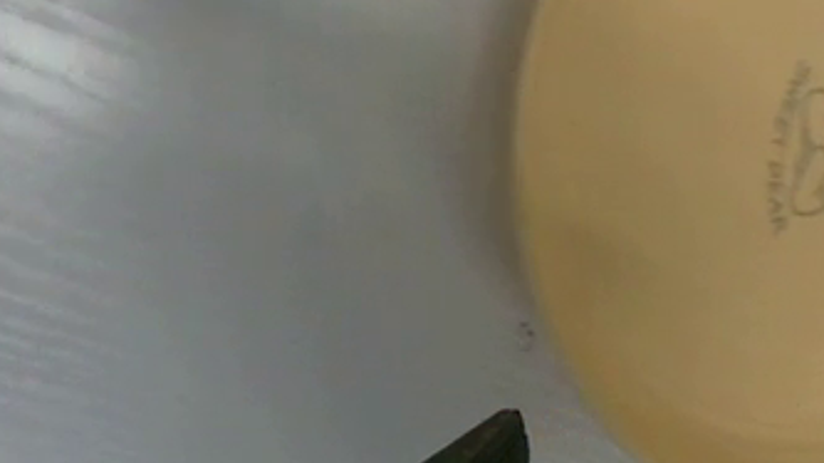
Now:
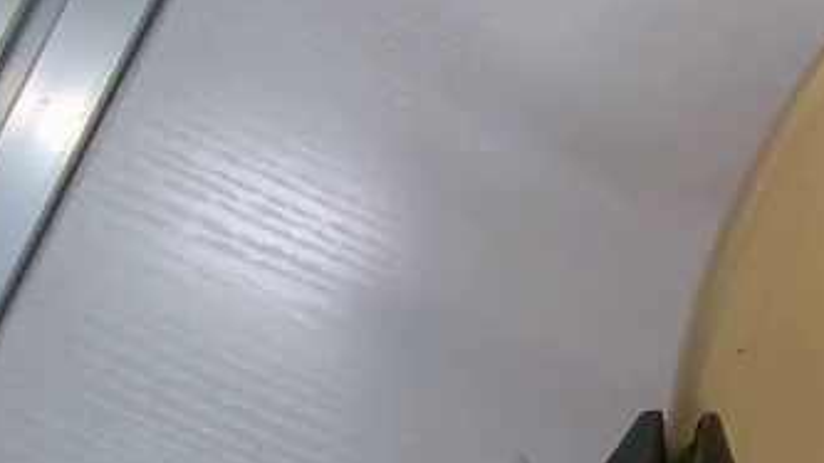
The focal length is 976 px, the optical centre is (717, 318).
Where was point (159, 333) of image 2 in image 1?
out of view
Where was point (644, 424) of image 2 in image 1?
on the gripper
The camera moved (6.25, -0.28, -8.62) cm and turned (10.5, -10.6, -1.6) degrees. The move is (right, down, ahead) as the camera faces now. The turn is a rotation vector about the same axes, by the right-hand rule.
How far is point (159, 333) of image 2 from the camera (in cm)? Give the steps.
Same point in image 1: out of view, so can't triangulate
Depth ≈ 29.1 cm
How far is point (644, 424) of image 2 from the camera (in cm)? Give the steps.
Same point in image 1: it moves with the camera, so can't triangulate
Depth ≈ 13.8 cm
